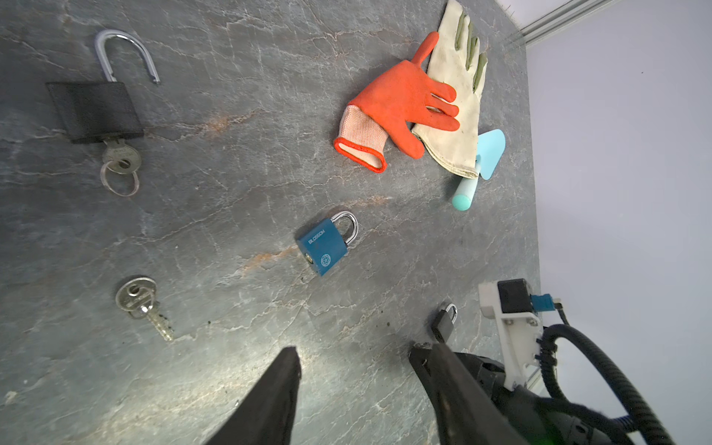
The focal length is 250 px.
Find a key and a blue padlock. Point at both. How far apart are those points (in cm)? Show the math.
Key: pixel (119, 153), depth ≈ 14.9 cm
Blue padlock: pixel (322, 244), depth ≈ 21.9 cm
Offset across the image ≈ 12.5 cm
Depth offset = 21.9 - 14.9 = 7.0 cm
Total distance = sqrt(offset across the image^2 + depth offset^2) = sqrt(12.5^2 + 7.0^2) = 14.3 cm
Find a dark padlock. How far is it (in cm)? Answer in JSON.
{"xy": [443, 325], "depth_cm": 32.9}
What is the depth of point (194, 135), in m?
0.176
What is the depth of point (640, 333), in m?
0.502
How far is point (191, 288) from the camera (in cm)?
17.1
